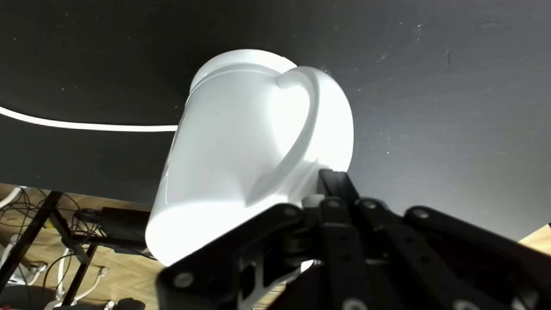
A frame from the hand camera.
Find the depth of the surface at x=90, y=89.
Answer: approximately 13.6 in
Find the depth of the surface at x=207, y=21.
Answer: approximately 11.2 in
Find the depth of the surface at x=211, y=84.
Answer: approximately 10.6 in
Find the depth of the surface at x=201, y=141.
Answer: approximately 8.5 in
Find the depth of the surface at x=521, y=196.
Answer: approximately 18.0 in
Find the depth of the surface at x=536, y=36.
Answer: approximately 11.1 in
